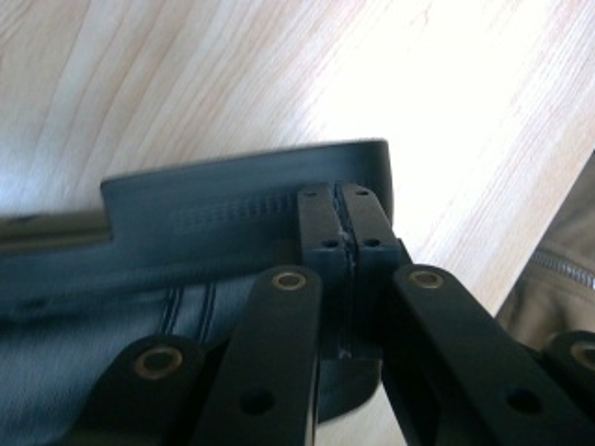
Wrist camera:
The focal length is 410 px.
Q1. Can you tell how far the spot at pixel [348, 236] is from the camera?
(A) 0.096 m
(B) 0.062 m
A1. (A)

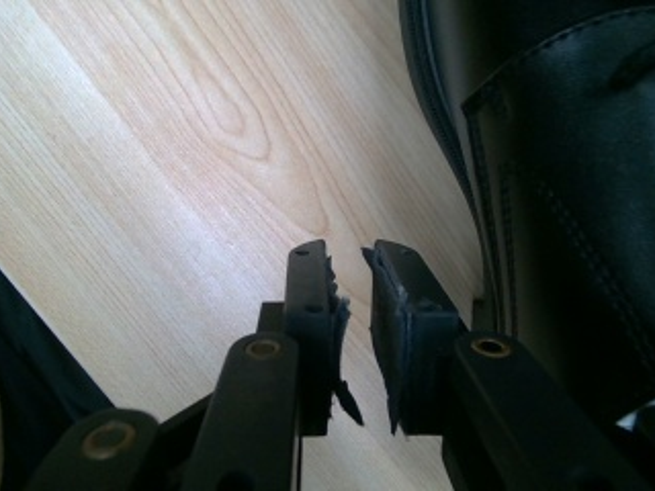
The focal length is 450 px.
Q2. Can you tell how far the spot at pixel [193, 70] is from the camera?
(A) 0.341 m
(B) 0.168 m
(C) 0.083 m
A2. (B)

